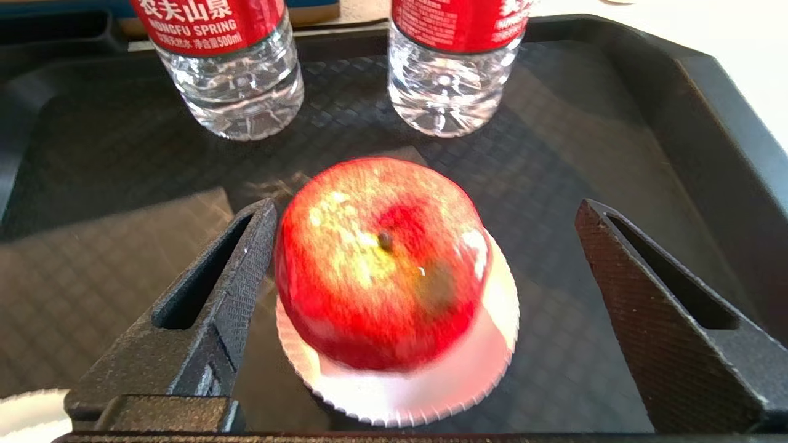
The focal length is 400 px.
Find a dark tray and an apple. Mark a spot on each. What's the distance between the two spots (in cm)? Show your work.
Dark tray: at (625, 128), depth ≈ 23.7 cm
Apple: at (381, 250), depth ≈ 11.8 cm
Gap across the image ≈ 15.7 cm
Depth gap = 23.7 - 11.8 = 11.9 cm
Total distance = √(gap across the image² + depth gap²) = √(15.7² + 11.9²) = 19.7 cm
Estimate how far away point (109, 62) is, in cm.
24.2
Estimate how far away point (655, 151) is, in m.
0.230
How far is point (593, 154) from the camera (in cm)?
22.7
